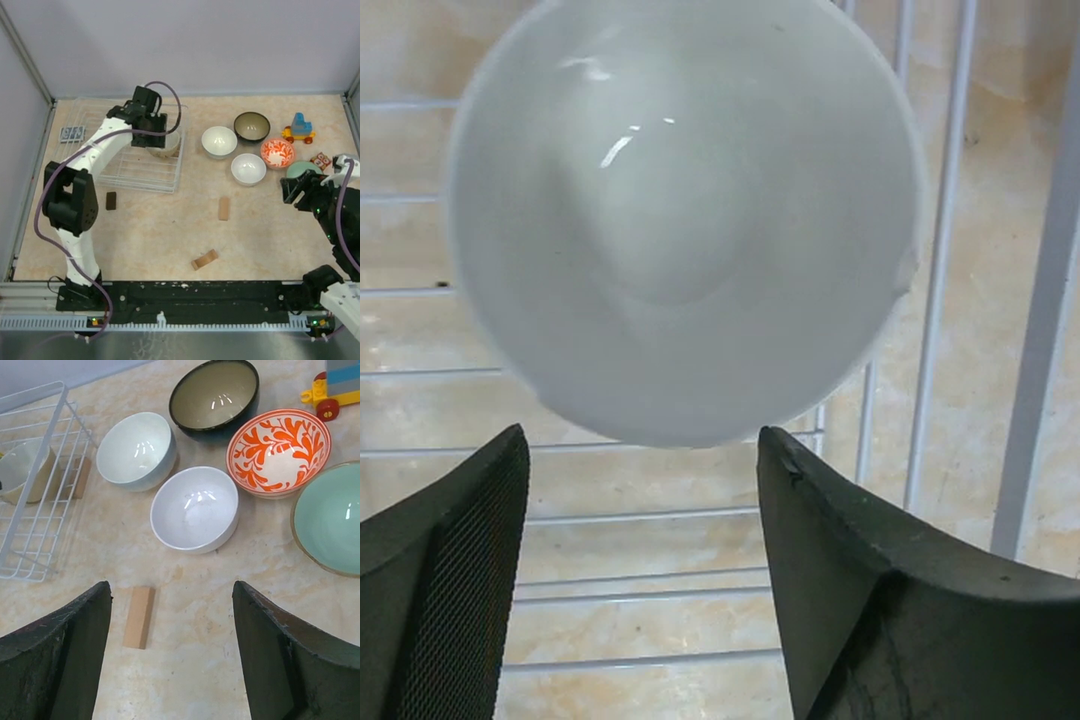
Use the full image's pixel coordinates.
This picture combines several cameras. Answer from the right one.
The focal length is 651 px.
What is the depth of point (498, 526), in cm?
11.4
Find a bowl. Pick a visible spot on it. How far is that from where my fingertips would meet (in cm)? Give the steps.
Where the fingertips would meet: at (644, 444), depth ≈ 14.9 cm
Bowl: at (678, 210), depth ≈ 23.1 cm
Ahead = object depth - fingertip depth = 23.1 - 14.9 = 8.2 cm
Right of the fingertips ≈ 1.2 cm
Down from the fingertips ≈ -7.2 cm
Straight-line distance = sqrt(ahead^2 + right^2 + down^2) = sqrt(8.2^2 + 1.2^2 + (-7.2)^2) = 11.0 cm
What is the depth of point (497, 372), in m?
0.256
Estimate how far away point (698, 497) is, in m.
0.278
